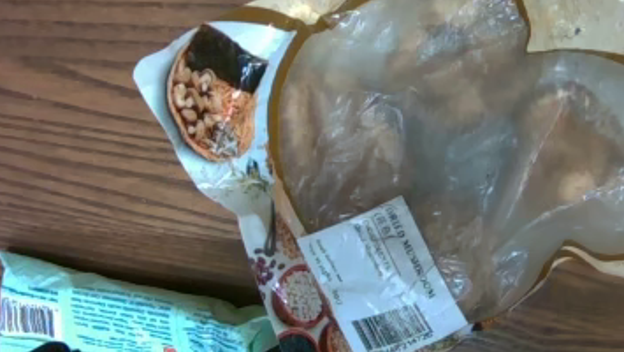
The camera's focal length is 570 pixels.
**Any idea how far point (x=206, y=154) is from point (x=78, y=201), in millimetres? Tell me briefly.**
~78 millimeters

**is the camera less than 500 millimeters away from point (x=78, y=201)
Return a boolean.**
True

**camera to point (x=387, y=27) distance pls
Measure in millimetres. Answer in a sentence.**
Its depth is about 179 millimeters.

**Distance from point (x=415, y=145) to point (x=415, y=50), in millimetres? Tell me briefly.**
Just about 30 millimeters.

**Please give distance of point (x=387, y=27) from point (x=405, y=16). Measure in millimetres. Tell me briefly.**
Close to 7 millimeters.

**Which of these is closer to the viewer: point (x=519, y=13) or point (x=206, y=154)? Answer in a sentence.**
It looks like point (x=519, y=13) is nearer.

